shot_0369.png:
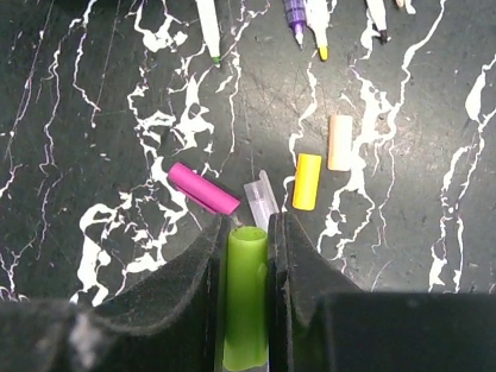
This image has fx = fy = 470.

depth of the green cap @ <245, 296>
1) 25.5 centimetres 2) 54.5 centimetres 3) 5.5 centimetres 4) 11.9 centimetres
4)
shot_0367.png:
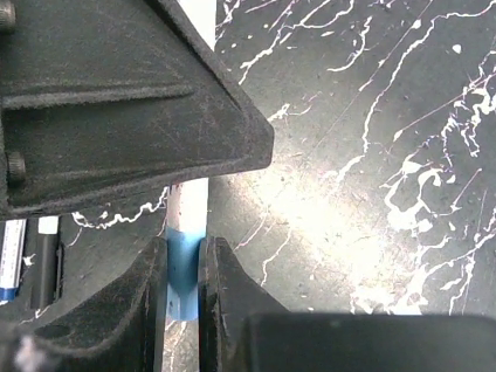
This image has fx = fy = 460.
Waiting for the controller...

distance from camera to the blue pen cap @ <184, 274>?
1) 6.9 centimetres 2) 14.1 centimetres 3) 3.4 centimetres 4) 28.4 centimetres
2)
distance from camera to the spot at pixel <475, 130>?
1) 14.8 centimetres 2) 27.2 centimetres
2)
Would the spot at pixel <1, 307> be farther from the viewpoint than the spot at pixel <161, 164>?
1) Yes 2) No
1)
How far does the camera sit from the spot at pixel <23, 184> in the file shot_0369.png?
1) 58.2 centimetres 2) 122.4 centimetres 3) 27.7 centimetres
3)
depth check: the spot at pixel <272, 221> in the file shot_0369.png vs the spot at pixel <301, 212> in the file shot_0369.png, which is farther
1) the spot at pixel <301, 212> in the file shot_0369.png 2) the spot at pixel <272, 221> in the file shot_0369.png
1)
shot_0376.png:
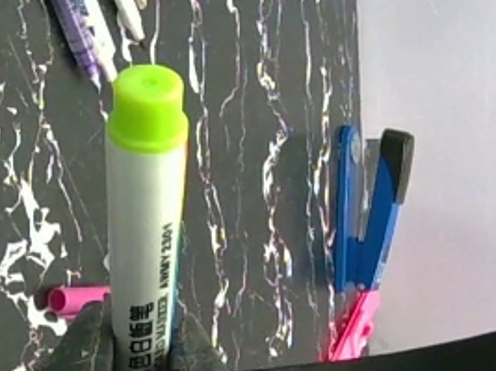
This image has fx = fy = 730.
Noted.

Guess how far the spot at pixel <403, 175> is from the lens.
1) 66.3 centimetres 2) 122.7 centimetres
1)
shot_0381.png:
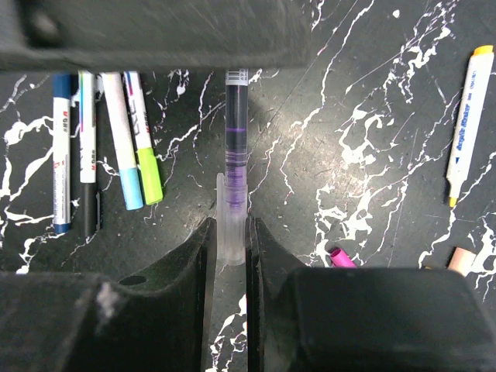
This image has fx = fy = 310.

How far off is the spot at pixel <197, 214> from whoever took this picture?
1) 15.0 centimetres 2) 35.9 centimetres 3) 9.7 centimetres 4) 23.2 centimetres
4)
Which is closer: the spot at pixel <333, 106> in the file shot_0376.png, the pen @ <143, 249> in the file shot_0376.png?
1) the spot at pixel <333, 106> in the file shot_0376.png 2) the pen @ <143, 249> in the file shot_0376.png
2)
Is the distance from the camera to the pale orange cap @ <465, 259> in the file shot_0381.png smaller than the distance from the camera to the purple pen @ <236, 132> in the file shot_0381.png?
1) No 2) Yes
1)
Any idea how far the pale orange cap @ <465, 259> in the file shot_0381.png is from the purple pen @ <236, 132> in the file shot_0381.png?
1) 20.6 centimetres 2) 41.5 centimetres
1)
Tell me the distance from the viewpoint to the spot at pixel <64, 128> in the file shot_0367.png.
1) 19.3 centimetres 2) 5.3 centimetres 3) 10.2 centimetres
3)
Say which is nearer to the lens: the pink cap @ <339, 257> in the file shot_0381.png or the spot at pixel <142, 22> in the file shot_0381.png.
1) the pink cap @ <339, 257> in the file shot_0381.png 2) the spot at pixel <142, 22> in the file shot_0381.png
2)
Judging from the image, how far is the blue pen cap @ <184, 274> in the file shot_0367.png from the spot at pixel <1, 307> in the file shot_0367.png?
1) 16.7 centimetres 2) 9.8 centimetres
1)
